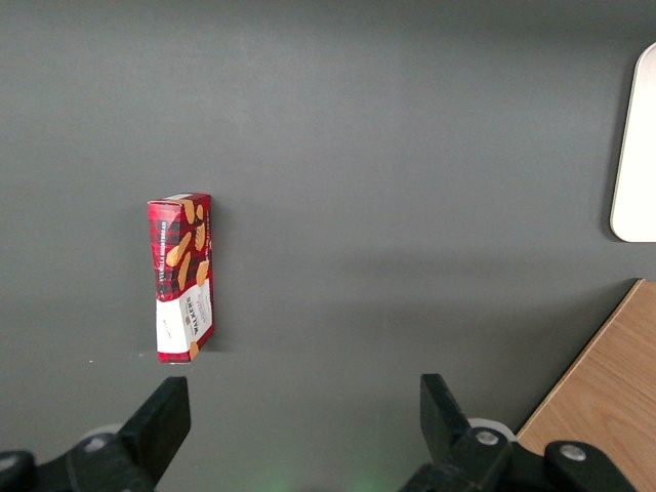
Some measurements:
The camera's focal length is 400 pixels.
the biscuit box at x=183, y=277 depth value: 47.9 cm
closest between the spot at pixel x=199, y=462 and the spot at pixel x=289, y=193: the spot at pixel x=289, y=193
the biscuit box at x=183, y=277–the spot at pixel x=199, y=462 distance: 34.7 cm
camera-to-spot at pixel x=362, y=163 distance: 52.4 cm
